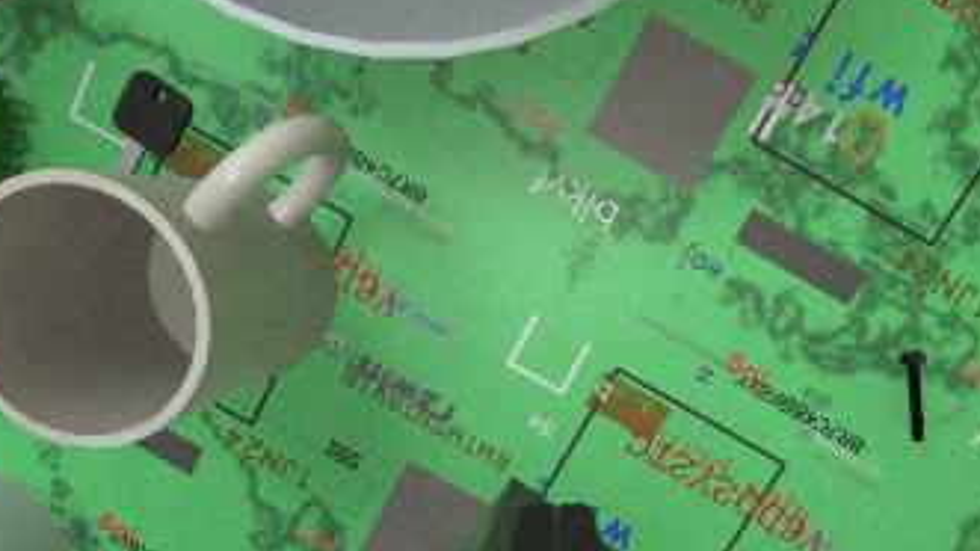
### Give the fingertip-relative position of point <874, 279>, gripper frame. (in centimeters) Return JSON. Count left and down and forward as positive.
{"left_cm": -9.8, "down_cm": -0.3, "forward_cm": 12.1}

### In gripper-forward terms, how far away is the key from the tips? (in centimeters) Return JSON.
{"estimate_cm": 14.8}

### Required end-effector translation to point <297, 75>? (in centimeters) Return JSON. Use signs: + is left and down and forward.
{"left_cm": 8.2, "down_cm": -6.1, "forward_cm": 15.0}

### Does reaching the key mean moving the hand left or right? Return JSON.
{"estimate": "left"}

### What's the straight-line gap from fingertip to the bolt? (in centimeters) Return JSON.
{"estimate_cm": 15.8}

